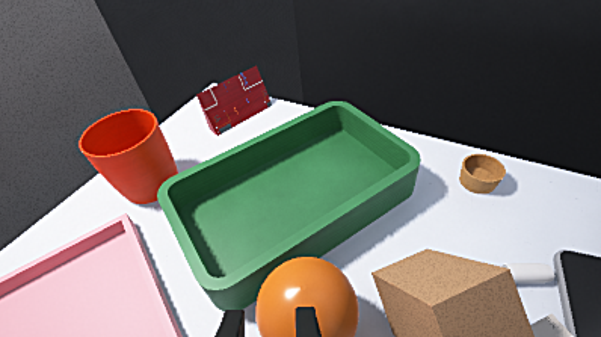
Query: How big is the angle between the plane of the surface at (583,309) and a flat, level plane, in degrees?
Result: 0°
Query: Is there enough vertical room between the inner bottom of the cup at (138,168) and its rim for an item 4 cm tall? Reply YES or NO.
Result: YES
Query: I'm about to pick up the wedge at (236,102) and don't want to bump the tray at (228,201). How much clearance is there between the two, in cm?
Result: 8 cm
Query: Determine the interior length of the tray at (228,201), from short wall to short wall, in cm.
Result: 20 cm
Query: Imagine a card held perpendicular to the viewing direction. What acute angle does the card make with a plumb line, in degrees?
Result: 45°
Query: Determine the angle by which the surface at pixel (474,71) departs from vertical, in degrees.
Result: 0°
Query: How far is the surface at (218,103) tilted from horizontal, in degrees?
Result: 68°
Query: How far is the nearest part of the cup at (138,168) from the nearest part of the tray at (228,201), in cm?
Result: 2 cm
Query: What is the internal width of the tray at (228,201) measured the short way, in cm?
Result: 11 cm
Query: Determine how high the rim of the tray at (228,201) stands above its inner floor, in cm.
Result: 3 cm
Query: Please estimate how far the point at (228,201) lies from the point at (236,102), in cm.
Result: 15 cm
